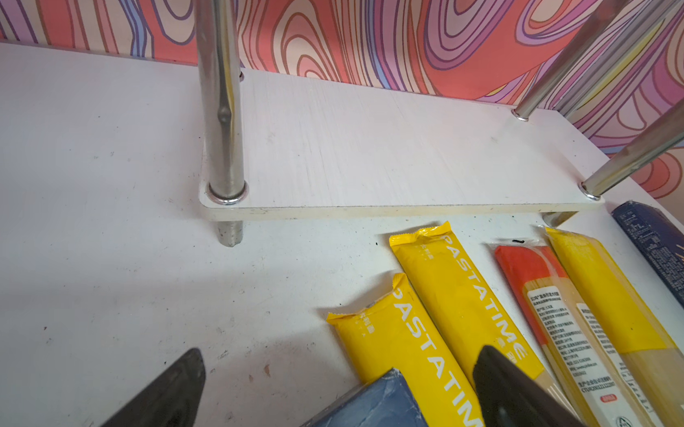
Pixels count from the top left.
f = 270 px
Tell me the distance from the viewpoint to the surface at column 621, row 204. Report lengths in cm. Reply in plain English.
The scene depth at the surface at column 621, row 204 is 48.2 centimeters.
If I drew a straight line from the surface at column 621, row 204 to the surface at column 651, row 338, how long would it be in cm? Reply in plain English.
A string stretched from the surface at column 621, row 204 to the surface at column 651, row 338 would measure 26.7 centimeters.
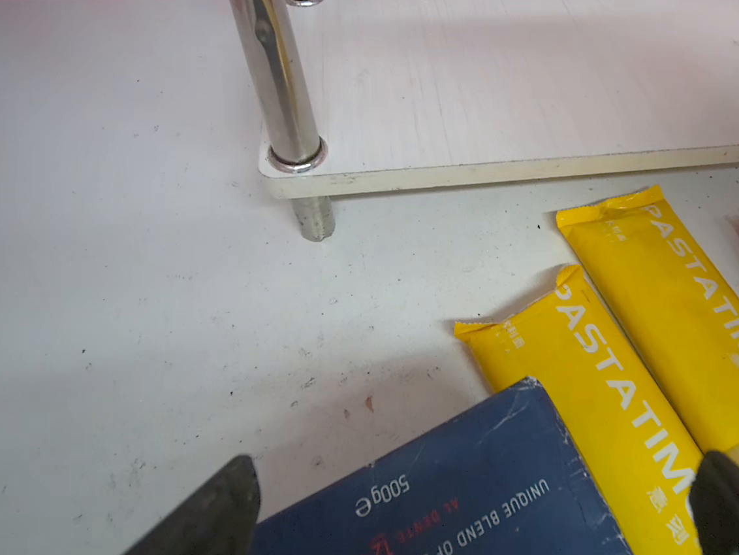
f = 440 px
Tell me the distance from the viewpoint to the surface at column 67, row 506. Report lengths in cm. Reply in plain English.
The scene depth at the surface at column 67, row 506 is 24.5 centimeters.
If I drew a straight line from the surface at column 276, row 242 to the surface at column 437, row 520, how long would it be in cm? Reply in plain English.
A string stretched from the surface at column 276, row 242 to the surface at column 437, row 520 would measure 20.0 centimeters.
